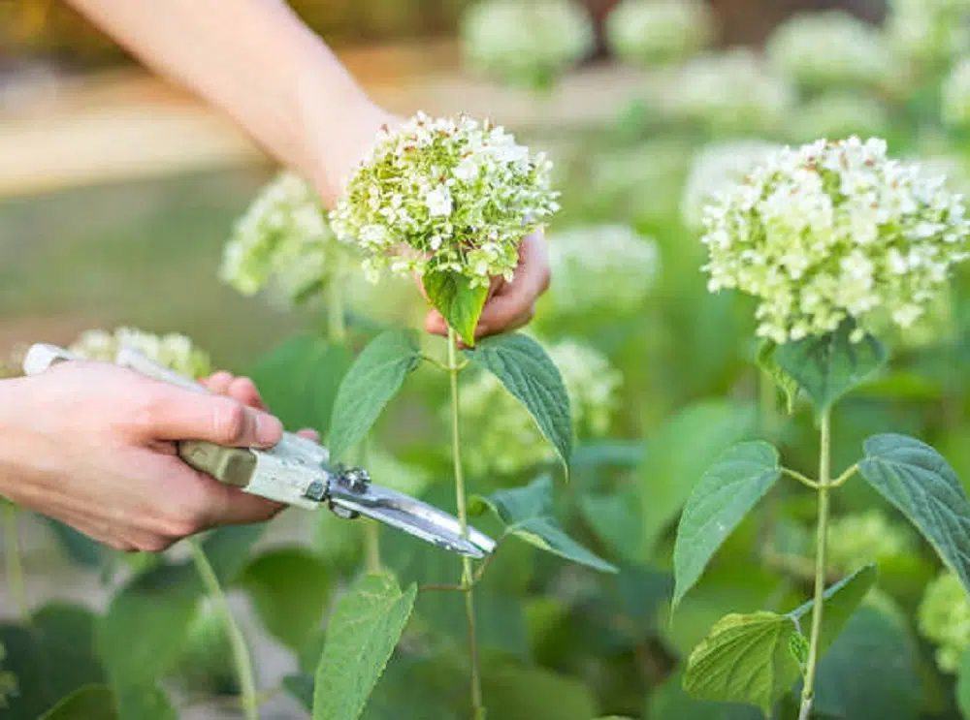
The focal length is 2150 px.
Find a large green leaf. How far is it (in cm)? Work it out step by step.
Position in the image: (720, 508)
Edges: (673, 603), (762, 442)
Span in pixels = sqrt((762 - 673)**2 + (603 - 442)**2) = 184 px
True span ~ 7.5 cm
Depth = focal length * true span / span in pixels = 2150 * 7.5 / 184 = 87.6 cm
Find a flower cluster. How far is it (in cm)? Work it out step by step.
Position in the image: (445, 199)
Edges: (331, 214), (556, 193)
Span in pixels = sqrt((556 - 331)**2 + (214 - 193)**2) = 226 px
True span ~ 9.5 cm
Depth = focal length * true span / span in pixels = 2150 * 9.5 / 226 = 90.4 cm
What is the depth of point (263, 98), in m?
1.12
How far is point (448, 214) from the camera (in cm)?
88.8
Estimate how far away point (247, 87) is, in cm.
112.5
